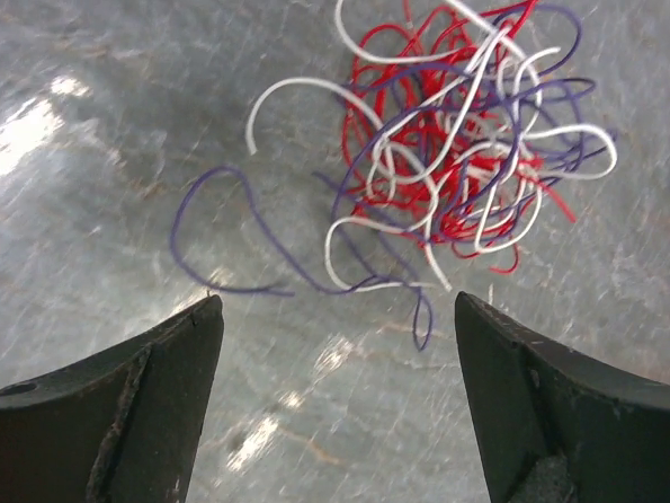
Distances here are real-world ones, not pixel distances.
Distance from point (223, 387) to point (242, 77)? Roughly is fine. Write numbers in words. -> Fifteen centimetres.
Quick one: depth of point (223, 387)? Roughly is fine. Write numbers in words. -> Twenty-three centimetres.
How much is the distance from point (322, 314) to point (264, 106)? Roughly is fine. Write numbers in words. -> Eleven centimetres.
How far does the camera sit from point (322, 314)? Roughly is fine. Write numbers in words. -> Twenty-four centimetres.
How far back from the lens is point (349, 478)? Roughly is fine. Write numbers in words. -> Twenty-eight centimetres.
is point (15, 182) behind point (264, 106) depth-wise
Reply YES or NO. -> NO.
